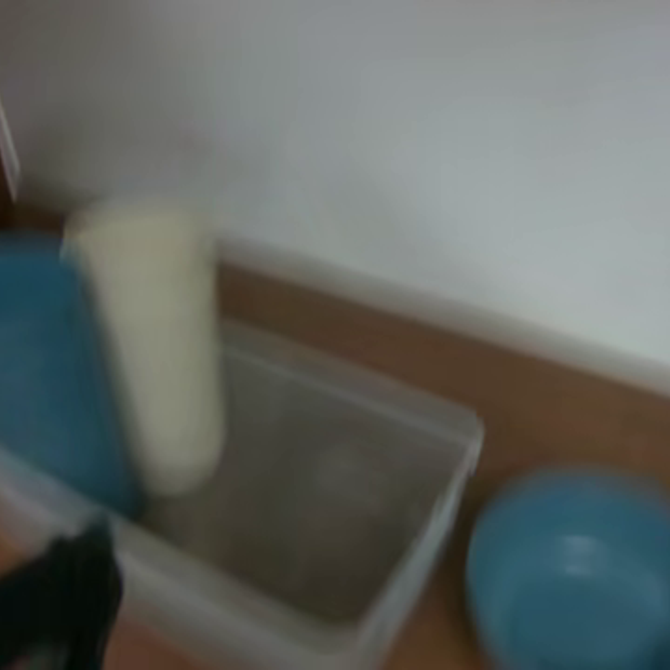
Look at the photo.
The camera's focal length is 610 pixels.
Of the blue cup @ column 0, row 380 and the blue bowl @ column 600, row 589, the object with the smaller distance to the gripper's fingertips is the blue cup.
In image terms, the vertical direction the blue cup must move to reach the container @ column 278, row 566 is down.
In this picture, the blue bowl @ column 600, row 589 is positioned, with respect to the container @ column 278, row 566, to the right.
